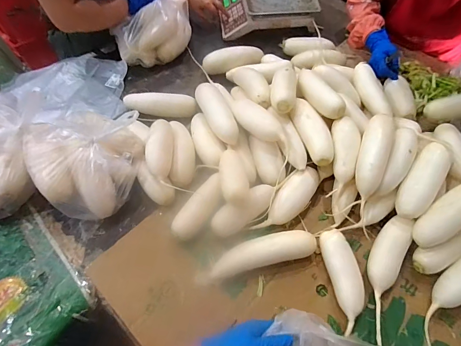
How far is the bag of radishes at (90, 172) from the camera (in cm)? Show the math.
Endpoints: (23, 154), (143, 154)
Physical span ≈ 27.3 cm
Span in the image = 143 − 23 = 120 px
Focal length ≈ 300 px
Distance = focal length × physical span ÷ span in the image = 300 × 27.3 ÷ 120 = 68.2 cm
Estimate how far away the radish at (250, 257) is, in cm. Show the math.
Endpoints: (198, 280), (317, 245)
Physical span ≈ 25.0 cm
Span in the image = √((317 − 198)² + (280 − 245)²) = 124 px
Distance = focal length × physical span ÷ span in the image = 300 × 25.0 ÷ 124 = 60.5 cm
